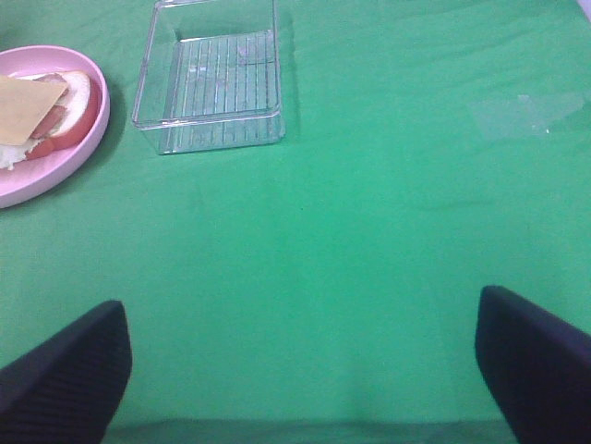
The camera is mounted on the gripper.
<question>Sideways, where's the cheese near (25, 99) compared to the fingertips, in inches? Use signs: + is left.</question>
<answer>10.0</answer>
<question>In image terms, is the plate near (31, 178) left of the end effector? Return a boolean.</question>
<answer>true</answer>
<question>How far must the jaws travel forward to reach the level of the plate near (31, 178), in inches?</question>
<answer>12.3</answer>
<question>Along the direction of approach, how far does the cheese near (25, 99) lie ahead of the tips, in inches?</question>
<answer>14.2</answer>
